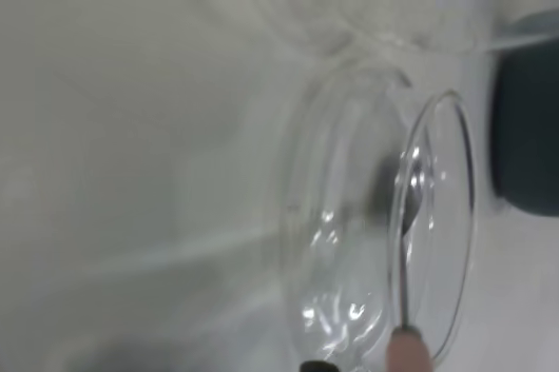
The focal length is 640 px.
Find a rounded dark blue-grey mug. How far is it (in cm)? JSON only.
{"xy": [536, 132], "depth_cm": 30.1}
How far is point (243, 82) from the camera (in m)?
0.14
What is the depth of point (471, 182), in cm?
30.2
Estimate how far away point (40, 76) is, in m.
0.10
